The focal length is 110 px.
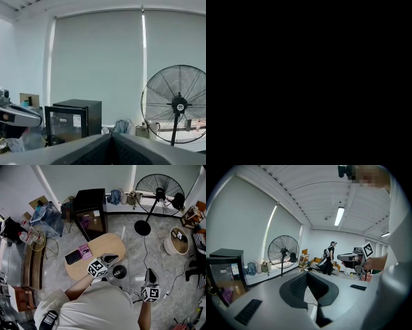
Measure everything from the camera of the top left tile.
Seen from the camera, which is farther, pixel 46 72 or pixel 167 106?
pixel 46 72

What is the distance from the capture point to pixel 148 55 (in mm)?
1615

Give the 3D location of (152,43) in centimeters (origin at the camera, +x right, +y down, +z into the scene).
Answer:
(81.3, -63.6, 159.1)

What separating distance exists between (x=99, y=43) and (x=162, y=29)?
1112 mm

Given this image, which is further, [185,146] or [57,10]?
[57,10]

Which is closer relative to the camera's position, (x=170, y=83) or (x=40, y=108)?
(x=170, y=83)

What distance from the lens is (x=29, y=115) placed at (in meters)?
0.217

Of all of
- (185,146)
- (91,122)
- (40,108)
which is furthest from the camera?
(40,108)

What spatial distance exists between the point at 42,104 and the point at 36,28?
1.489 meters

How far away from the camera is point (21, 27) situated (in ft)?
6.486

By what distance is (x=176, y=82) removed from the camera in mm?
915

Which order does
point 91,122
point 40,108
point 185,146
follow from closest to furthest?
point 91,122, point 185,146, point 40,108

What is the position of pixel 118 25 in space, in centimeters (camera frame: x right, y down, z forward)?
(26.4, -97.0, 170.1)

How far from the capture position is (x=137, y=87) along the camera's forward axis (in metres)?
1.681

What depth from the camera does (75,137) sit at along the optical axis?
852mm

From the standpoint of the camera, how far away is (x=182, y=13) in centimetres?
144.2

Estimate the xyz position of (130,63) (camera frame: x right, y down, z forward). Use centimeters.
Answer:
(44.0, -30.5, 168.8)

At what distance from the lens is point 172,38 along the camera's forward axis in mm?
1509

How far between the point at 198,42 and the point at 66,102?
7.397ft

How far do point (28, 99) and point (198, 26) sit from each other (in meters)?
3.358

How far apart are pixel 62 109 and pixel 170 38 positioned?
6.101 ft

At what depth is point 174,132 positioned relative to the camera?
98.3cm

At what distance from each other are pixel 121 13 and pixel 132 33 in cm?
43.5
